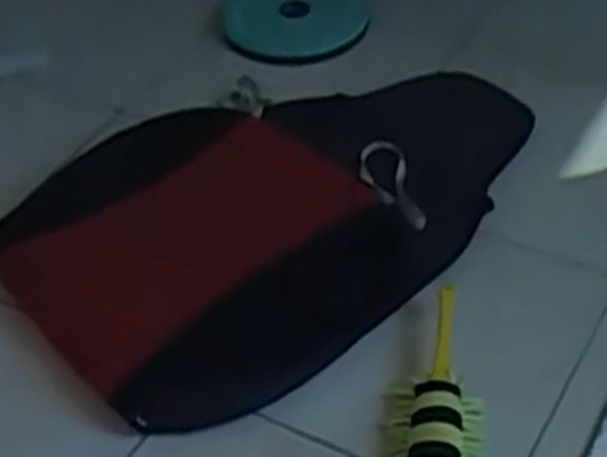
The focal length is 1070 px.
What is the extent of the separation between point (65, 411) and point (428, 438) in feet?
1.370

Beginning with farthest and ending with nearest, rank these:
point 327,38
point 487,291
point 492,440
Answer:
point 327,38
point 487,291
point 492,440

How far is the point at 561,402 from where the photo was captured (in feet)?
4.024

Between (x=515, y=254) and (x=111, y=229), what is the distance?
0.541 meters

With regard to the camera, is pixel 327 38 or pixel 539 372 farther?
pixel 327 38

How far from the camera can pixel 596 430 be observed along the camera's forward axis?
3.892 feet

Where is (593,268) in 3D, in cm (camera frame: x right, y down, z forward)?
(36.9, 5.2, 136.6)

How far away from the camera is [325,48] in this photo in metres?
1.702

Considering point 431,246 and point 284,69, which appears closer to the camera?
point 431,246

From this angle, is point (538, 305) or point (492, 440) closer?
point (492, 440)

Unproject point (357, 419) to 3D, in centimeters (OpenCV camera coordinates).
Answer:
(6.1, 21.7, 120.2)

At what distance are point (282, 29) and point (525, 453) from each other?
88.5cm

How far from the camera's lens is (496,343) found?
50.48 inches

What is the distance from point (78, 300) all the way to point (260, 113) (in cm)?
40.5

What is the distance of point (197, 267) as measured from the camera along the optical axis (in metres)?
1.398

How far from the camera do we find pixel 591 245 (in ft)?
4.533

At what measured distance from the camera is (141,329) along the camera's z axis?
1335 millimetres

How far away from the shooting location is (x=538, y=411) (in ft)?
4.004

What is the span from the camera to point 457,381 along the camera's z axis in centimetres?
118.9

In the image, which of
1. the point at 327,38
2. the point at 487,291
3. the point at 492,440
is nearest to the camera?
the point at 492,440

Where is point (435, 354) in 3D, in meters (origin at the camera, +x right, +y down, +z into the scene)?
(0.155, 0.149, 1.254)

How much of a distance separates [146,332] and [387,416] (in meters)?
0.335

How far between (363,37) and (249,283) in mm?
482
